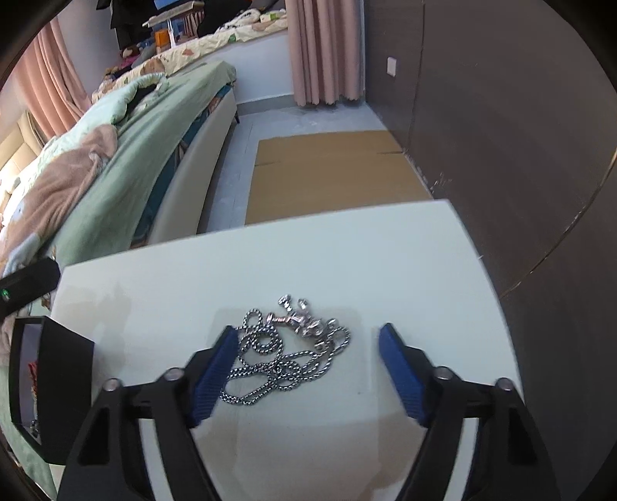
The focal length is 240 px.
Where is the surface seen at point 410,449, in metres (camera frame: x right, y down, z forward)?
(0.055, 0.100, 0.090)

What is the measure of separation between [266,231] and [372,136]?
3.708 feet

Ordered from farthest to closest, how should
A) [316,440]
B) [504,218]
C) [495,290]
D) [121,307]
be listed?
[495,290] → [504,218] → [121,307] → [316,440]

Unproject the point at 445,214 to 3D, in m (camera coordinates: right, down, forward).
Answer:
(0.110, -0.040, 0.166)

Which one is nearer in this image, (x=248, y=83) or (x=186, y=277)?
(x=186, y=277)

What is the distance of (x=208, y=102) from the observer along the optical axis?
0.748 meters

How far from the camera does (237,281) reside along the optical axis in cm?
15.6

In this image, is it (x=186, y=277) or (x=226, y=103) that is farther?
(x=226, y=103)

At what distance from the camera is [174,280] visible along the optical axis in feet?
0.530

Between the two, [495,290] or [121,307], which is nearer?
[121,307]

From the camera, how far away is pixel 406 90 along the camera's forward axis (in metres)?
0.747

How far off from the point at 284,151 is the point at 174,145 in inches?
23.66

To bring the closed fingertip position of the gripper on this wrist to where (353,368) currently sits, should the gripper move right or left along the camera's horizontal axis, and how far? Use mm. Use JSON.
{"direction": "right", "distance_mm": 24}

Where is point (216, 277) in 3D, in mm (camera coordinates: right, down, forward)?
(-65, 9, 159)

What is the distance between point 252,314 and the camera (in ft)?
0.468

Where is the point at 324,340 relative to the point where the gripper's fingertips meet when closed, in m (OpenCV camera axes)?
(0.008, 0.006, 0.000)

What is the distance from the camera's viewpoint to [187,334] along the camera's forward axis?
139mm

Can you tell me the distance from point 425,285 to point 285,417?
0.378 ft

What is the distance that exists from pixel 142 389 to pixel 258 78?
1658mm

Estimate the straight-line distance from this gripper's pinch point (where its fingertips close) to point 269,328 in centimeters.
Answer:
2.5

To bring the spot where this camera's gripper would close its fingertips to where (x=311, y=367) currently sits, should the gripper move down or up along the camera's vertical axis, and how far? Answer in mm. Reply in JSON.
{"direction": "down", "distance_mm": 20}

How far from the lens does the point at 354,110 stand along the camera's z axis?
1.245m

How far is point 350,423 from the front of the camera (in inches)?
4.08

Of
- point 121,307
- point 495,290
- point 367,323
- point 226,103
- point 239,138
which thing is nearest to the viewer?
point 367,323

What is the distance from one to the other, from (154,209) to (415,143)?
0.959 meters

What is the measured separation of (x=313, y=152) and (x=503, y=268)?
88.6cm

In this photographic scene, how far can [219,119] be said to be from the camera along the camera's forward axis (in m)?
0.900
